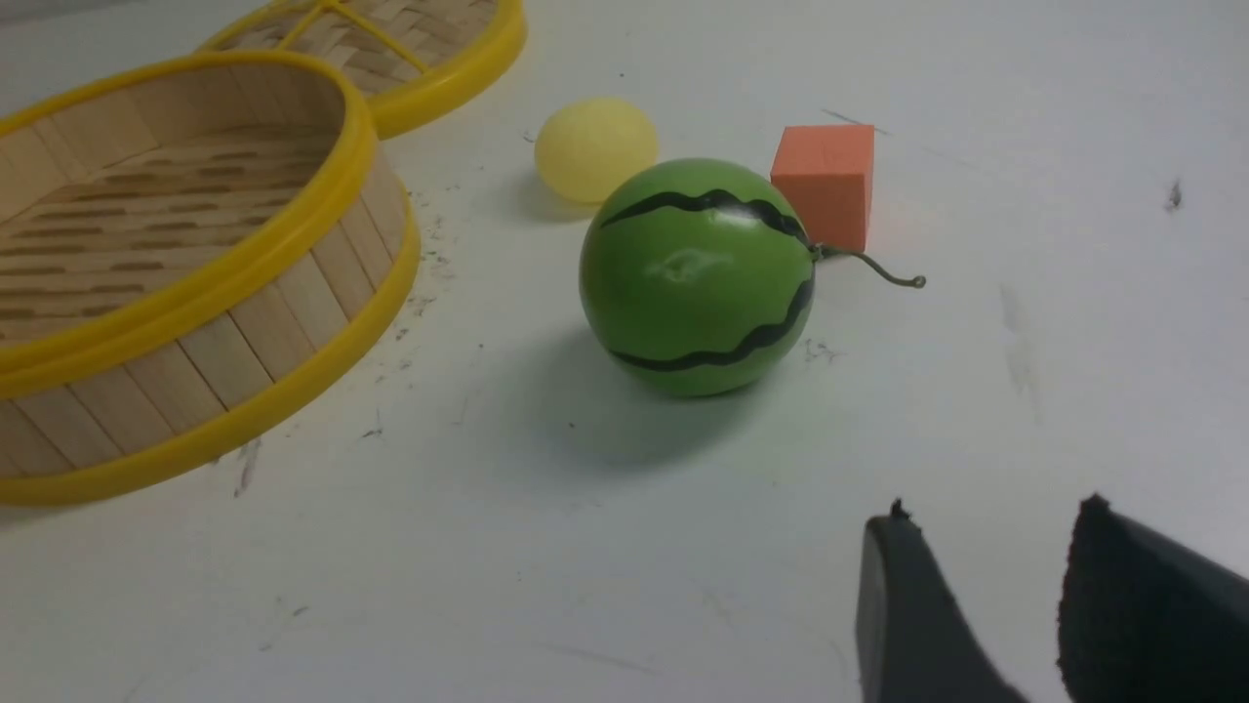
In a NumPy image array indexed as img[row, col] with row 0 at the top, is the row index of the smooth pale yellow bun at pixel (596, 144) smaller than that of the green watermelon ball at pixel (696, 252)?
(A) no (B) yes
(B) yes

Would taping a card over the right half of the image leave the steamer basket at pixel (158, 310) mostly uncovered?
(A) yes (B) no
(A) yes

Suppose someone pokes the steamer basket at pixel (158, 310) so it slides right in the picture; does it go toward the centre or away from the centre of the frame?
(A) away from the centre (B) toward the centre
(B) toward the centre

